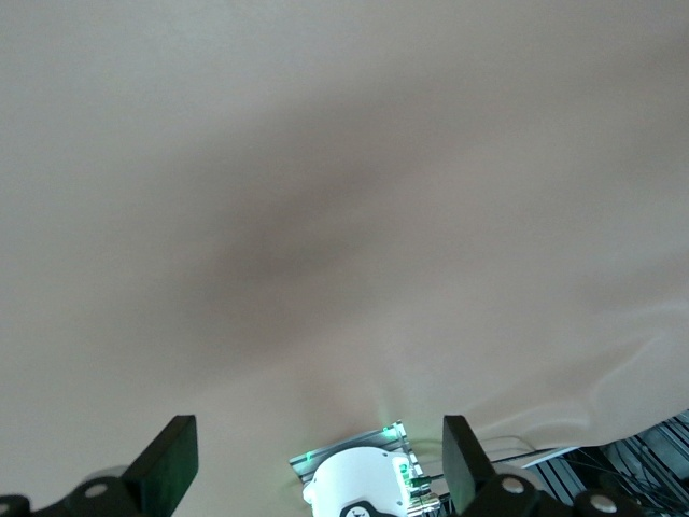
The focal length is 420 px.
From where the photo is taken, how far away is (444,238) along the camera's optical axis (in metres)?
0.531

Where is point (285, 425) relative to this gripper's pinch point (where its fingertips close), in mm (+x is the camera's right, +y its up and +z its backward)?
(-84, -186, -471)

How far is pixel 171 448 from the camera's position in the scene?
0.128 m

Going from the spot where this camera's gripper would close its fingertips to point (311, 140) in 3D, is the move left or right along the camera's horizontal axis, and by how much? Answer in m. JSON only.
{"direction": "left", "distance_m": 0.028}

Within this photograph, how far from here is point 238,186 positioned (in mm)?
455

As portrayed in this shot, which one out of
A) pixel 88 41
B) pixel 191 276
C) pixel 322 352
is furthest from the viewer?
pixel 322 352

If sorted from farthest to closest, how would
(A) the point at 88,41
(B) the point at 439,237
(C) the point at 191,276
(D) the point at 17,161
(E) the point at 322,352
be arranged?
1. (E) the point at 322,352
2. (B) the point at 439,237
3. (C) the point at 191,276
4. (D) the point at 17,161
5. (A) the point at 88,41

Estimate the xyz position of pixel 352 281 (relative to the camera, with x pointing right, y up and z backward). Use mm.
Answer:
(6, -24, -536)

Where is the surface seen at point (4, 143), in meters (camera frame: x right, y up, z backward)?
(-0.328, 0.114, -0.397)

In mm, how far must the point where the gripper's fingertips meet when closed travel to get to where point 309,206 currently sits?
342

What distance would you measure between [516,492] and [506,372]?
0.617 meters

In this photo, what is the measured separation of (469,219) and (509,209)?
0.175 ft

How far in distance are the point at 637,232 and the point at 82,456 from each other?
0.849 m

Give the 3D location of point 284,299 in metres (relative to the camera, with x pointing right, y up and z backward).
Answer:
(-0.080, -0.047, -0.532)

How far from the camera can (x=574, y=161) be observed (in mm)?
512

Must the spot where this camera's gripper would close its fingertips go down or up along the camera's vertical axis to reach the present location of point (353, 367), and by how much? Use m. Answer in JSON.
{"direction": "down", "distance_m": 0.089}

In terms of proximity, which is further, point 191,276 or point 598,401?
point 598,401

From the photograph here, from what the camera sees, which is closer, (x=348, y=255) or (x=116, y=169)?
(x=116, y=169)

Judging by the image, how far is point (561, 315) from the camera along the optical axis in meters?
0.628

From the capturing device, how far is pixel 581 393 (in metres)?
0.728

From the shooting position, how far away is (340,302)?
548mm

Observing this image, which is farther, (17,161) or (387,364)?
(387,364)

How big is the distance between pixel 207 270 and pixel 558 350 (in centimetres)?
54.7

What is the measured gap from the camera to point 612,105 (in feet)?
1.597

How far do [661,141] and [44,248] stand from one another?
2.424 ft

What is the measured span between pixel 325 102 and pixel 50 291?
37.6 centimetres

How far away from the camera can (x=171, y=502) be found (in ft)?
0.416
